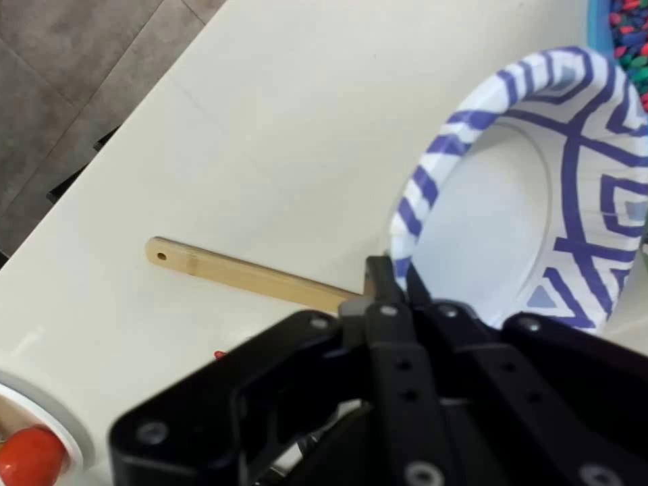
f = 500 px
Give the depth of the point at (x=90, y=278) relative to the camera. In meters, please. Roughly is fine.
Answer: 0.44
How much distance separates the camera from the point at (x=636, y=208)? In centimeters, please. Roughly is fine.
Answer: 20
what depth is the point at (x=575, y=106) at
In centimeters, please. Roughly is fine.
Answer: 19
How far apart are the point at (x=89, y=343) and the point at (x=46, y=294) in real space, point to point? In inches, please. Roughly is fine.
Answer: 3
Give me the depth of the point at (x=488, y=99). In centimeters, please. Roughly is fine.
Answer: 15
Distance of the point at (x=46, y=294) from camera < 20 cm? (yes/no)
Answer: no
